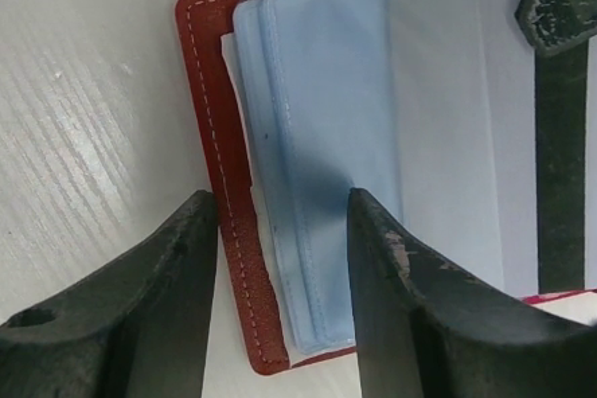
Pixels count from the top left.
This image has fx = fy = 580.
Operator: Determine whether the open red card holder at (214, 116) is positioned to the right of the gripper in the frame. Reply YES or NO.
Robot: NO
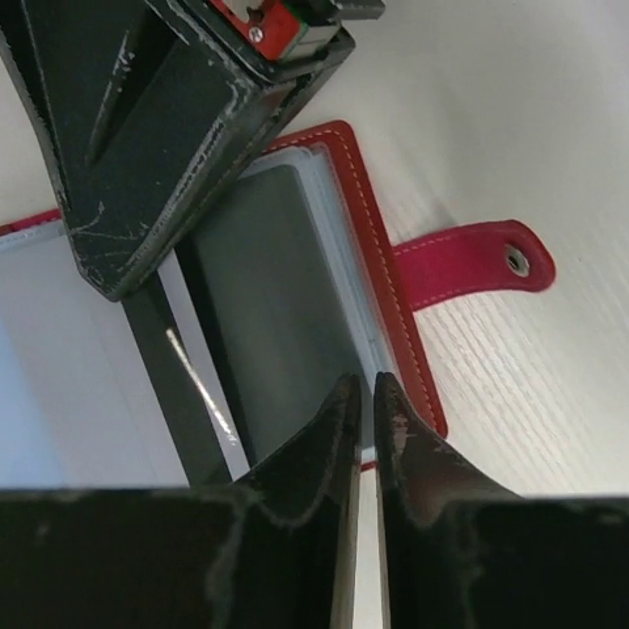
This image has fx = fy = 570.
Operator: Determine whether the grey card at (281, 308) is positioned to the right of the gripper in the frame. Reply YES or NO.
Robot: NO
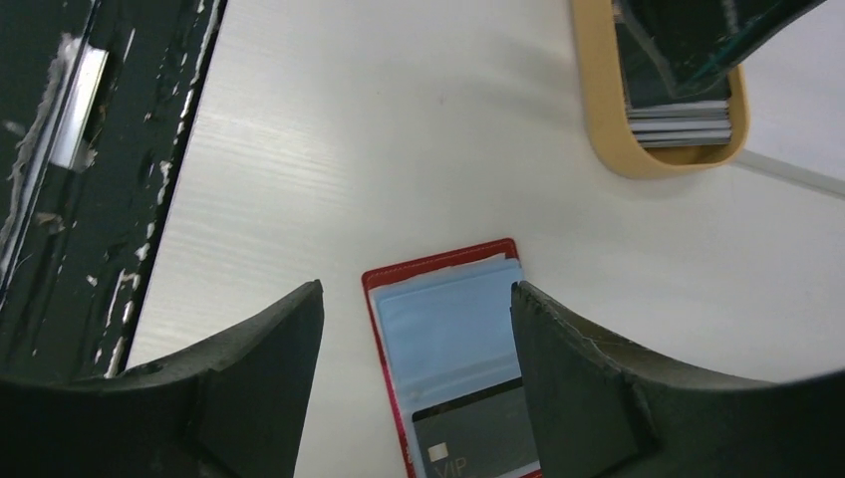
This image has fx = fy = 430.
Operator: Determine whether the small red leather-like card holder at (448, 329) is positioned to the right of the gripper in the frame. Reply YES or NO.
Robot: YES
